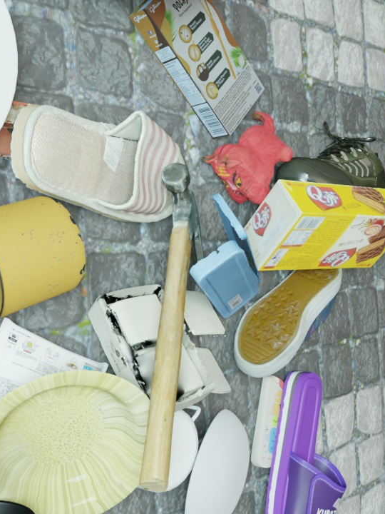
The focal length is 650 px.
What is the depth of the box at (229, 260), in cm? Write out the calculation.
Opposite edges: (216, 193), (226, 317)
Physical span parallel to the image plane ≈ 14.7 cm
Apparent span = √((226 − 216)² + (317 − 193)²) = 124 px
Distance = focal length × physical span ÷ apparent span = 650 × 14.7 ÷ 124 = 77.1 cm
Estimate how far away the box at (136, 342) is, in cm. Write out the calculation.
Opposite edges: (92, 327), (224, 328)
Physical span parallel to the image plane ≈ 15.0 cm
Apparent span = √((224 − 92)² + (328 − 327)²) = 132 px
Distance = focal length × physical span ÷ apparent span = 650 × 15.0 ÷ 132 = 73.9 cm
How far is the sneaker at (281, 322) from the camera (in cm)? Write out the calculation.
Opposite edges: (339, 268), (250, 376)
Physical span parallel to the image plane ≈ 19.5 cm
Apparent span = √((339 − 250)² + (376 − 268)²) = 140 px
Distance = focal length × physical span ÷ apparent span = 650 × 19.5 ÷ 140 = 90.5 cm
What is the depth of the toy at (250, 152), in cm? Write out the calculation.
Opposite edges: (226, 190), (282, 141)
Physical span parallel to the image plane ≈ 9.7 cm
Apparent span = √((282 − 226)² + (190 − 141)²) = 74 px
Distance = focal length × physical span ÷ apparent span = 650 × 9.7 ÷ 74 = 85.2 cm
